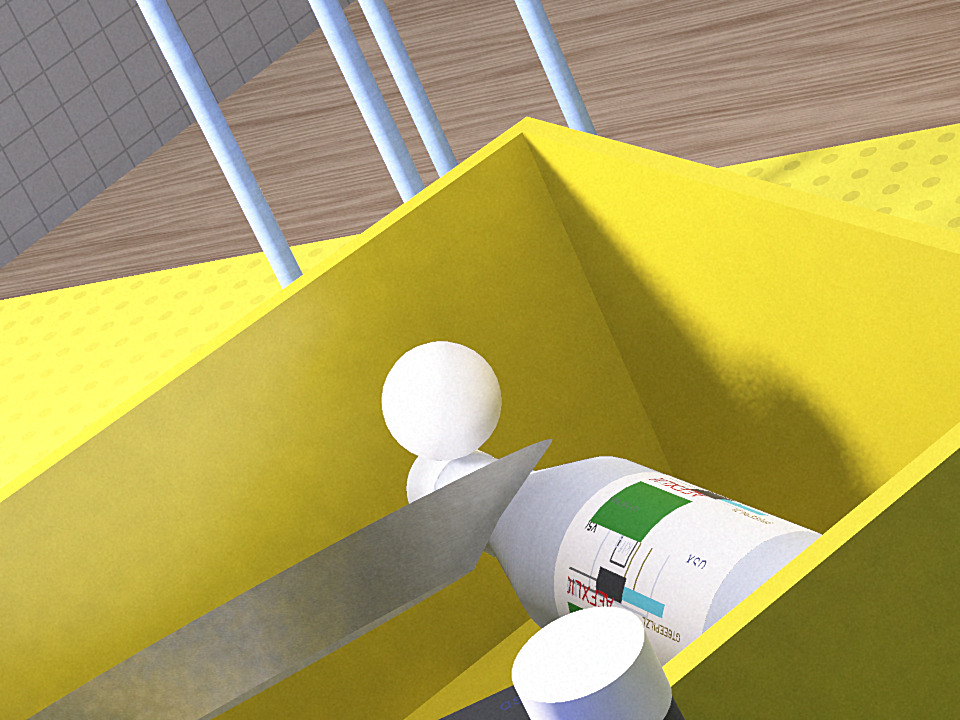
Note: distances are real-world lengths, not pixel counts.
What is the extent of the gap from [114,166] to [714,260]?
285.3 centimetres

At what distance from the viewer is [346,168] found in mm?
3398

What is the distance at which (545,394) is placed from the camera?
3.175 ft

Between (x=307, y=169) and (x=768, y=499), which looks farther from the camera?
(x=307, y=169)

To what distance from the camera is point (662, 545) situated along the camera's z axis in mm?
761

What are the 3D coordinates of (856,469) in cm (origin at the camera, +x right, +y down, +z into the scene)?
(12.6, 3.7, 88.5)

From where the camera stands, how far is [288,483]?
0.916 meters

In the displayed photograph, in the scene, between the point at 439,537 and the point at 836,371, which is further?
the point at 836,371

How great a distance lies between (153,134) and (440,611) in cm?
279.4

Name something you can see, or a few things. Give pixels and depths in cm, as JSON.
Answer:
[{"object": "ball", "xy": [441, 401], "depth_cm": 86.4}]

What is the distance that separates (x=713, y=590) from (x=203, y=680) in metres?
0.143

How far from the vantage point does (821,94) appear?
10.003 feet

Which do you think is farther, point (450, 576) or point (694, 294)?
point (694, 294)

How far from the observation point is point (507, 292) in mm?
948

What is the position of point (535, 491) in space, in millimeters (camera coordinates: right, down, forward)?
(17, 41, 821)

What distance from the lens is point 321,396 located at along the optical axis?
91.5 centimetres

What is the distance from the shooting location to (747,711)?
657mm

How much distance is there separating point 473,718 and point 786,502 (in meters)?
0.168
